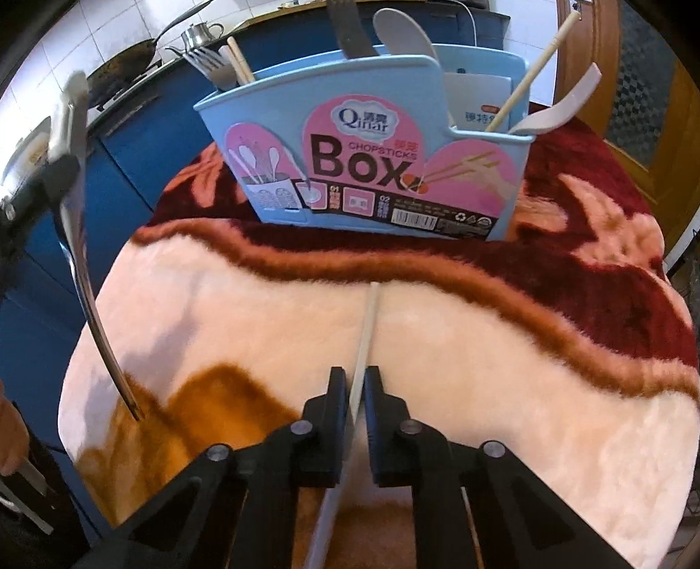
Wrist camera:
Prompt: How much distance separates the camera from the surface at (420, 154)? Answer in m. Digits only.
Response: 0.117

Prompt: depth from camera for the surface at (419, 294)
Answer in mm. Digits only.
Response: 138

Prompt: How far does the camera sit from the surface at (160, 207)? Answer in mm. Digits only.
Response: 283

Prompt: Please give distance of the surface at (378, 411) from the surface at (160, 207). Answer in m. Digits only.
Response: 0.356

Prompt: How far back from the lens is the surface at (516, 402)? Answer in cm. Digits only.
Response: 9.7

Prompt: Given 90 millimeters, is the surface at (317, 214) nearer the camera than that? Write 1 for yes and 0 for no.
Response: 0

